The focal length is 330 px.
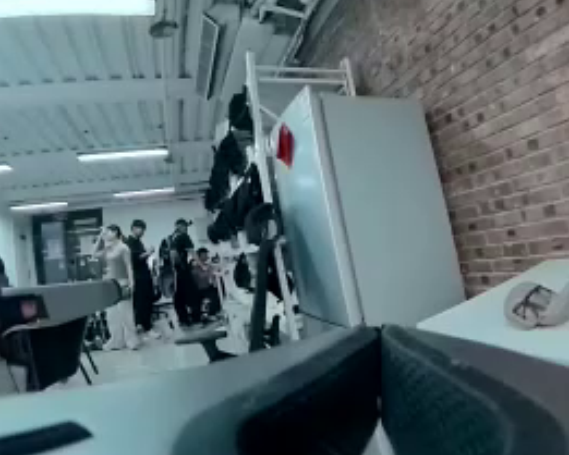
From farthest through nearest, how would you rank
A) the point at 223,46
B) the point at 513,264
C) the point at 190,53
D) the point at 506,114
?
1. the point at 190,53
2. the point at 223,46
3. the point at 513,264
4. the point at 506,114

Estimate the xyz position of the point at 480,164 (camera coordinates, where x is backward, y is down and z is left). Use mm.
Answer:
(-1078, -226, -735)

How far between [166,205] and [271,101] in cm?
291.2

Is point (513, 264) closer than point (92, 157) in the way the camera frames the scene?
Yes

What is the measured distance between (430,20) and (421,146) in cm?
58.6

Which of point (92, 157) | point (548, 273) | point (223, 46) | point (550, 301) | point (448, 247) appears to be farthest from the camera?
point (92, 157)

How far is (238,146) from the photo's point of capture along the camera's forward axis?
83.49 inches

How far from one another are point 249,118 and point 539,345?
1491 millimetres

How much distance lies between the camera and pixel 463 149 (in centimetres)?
114.6

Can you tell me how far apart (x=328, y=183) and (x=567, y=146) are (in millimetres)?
784

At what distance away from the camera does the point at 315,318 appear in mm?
1337

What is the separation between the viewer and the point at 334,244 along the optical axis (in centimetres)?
105.8

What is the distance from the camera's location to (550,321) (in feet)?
1.499

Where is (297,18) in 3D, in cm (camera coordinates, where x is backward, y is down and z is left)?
(-201.6, -142.7, -2.4)

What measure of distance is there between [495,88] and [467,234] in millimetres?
605

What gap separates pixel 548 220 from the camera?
85.0cm

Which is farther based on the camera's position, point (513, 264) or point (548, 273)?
point (513, 264)

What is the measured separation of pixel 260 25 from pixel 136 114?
7.115 feet

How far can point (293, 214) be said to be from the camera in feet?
4.489

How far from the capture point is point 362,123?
113.9cm

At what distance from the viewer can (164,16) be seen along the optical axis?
1.986 metres

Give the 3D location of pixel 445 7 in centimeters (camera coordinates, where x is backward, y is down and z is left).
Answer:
(-104.8, -90.9, -62.6)

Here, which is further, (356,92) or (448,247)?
(356,92)
